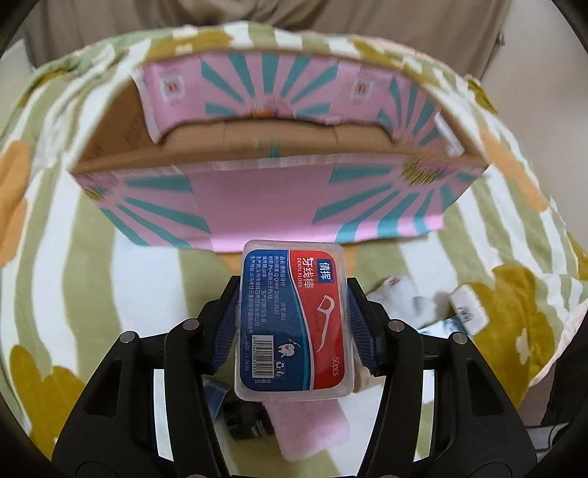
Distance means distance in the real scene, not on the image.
[INFO] distance from pixel (370,150) to pixel (292,357): 10.7 cm
[INFO] distance from pixel (418,343) to pixel (316,390): 4.5 cm
[INFO] distance from pixel (471,167) to pixel (380,339): 15.3 cm
[INFO] pixel (276,409) range from camera: 11.4 cm
[INFO] nearest pick (pixel (316,390), pixel (370,150)): pixel (316,390)
[INFO] pixel (380,339) z distance from camera: 7.1 cm
[INFO] pixel (471,167) z-depth: 13.4 cm
[INFO] pixel (418,343) depth from viewpoint: 6.5 cm
